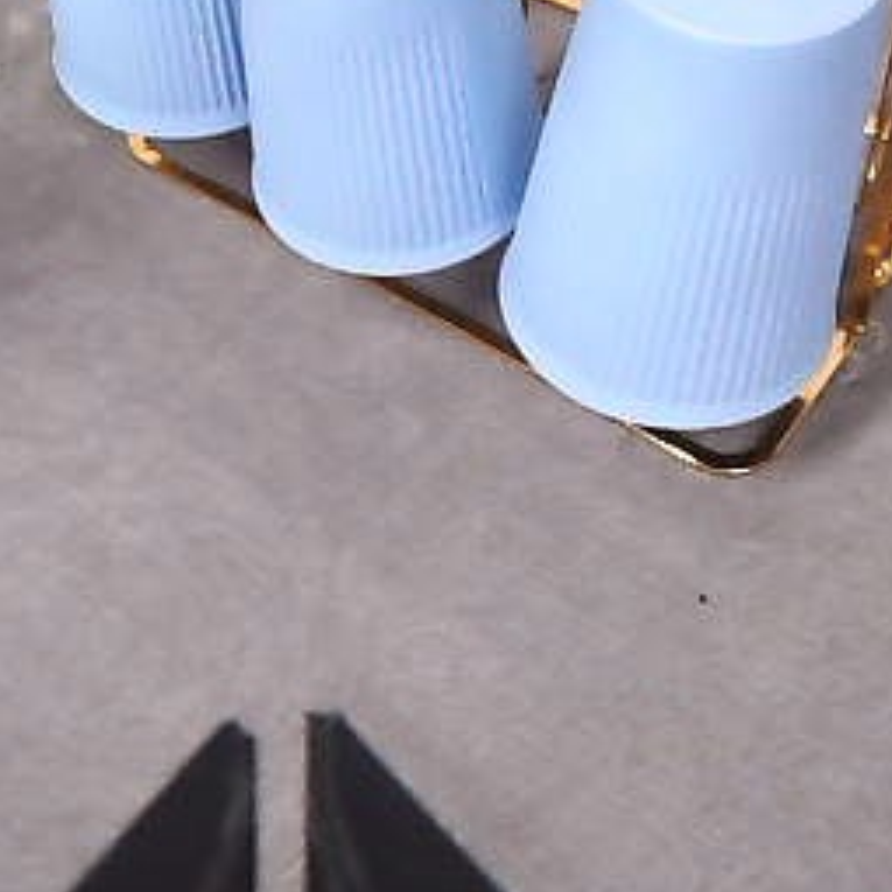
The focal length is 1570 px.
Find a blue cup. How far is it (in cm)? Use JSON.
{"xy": [683, 232], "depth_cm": 33.4}
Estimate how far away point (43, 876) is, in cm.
38.2
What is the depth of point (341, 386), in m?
0.448
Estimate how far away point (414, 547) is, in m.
0.416
